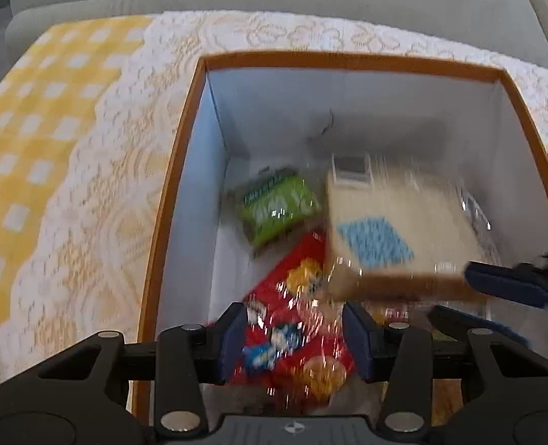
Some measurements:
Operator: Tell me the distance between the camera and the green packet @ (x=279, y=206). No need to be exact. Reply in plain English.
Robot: Along the camera's viewing axis, the green packet @ (x=279, y=206) is 257 mm out.
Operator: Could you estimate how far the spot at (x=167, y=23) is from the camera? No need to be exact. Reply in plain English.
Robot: The scene depth at the spot at (x=167, y=23) is 436 mm.
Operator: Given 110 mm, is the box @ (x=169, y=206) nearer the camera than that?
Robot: No
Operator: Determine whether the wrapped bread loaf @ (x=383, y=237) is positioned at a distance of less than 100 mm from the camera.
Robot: No
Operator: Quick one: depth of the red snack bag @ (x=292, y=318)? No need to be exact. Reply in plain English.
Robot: The red snack bag @ (x=292, y=318) sits 206 mm from the camera.
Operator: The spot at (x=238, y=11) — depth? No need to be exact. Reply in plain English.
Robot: The scene depth at the spot at (x=238, y=11) is 436 mm.
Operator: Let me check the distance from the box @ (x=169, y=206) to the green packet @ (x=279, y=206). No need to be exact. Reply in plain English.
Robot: A straight line from the box @ (x=169, y=206) to the green packet @ (x=279, y=206) would be 91 mm long.
